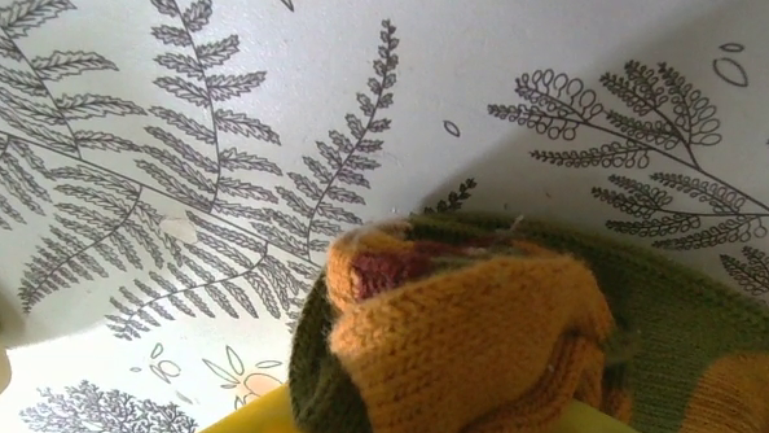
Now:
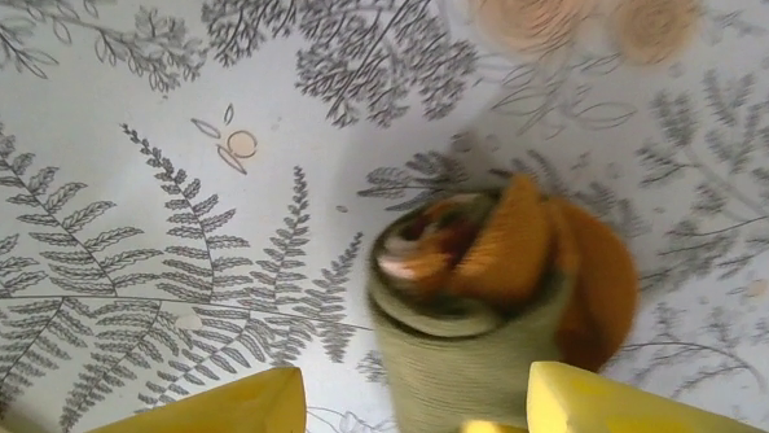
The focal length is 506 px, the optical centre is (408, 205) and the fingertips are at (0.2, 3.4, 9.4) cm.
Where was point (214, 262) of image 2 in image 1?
[222, 153]
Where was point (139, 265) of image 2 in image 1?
[111, 121]
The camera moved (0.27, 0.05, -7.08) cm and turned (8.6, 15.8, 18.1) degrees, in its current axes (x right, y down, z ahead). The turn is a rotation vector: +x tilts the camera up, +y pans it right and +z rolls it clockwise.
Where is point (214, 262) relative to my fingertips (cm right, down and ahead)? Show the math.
Same point in image 1: (222, 153)
Lens distortion: small
Corrected for the turn = (222, 153) rotated by (-8.6, -15.8, -18.1) degrees = (46, 321)
Shift in x = 46 - 214 = -168 px
Pixels from centre = 46 - 408 = -362 px
Depth = (focal length * move right - pixels from centre * move ahead) / shift = (506 * 0.27 - (-362) * (-7.08)) / (-168) = (136.62 - 2562.96) / (-168) = -2426.34 / (-168) = 14.4 cm
Right of the camera = (x - centre x) * depth / focal length = (214 - 408) * 14.4 / 506 = -5.5 cm
Down from the camera = (y - centre y) * depth / focal length = (262 - 205) * 14.4 / 506 = 1.6 cm
From the fingertips = (right, down, depth) - fingertips = (-5.5, 1.6, 14.4) - (0.2, 3.4, 9.4) = (-5.7, -1.8, 5.0) cm
Between the fingers? no
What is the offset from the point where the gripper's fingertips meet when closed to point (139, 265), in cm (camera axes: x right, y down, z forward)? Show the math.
Same point in image 1: (111, 121)
Lens distortion: small
Corrected for the turn = (111, 121) rotated by (-8.6, -15.8, -18.1) degrees = (-120, 331)
Shift in x = -120 - 139 = -259 px
Pixels from centre = -120 - 408 = -528 px
Depth = (focal length * move right - pixels from centre * move ahead) / shift = (506 * 0.27 - (-528) * (-7.08)) / (-259) = (136.62 - 3738.24) / (-259) = -3601.62 / (-259) = 13.9 cm
Right of the camera = (x - centre x) * depth / focal length = (139 - 408) * 13.9 / 506 = -7.4 cm
Down from the camera = (y - centre y) * depth / focal length = (265 - 205) * 13.9 / 506 = 1.6 cm
From the fingertips = (right, down, depth) - fingertips = (-7.4, 1.6, 13.9) - (0.2, 3.4, 9.4) = (-7.6, -1.8, 4.5) cm
Between the fingers? no
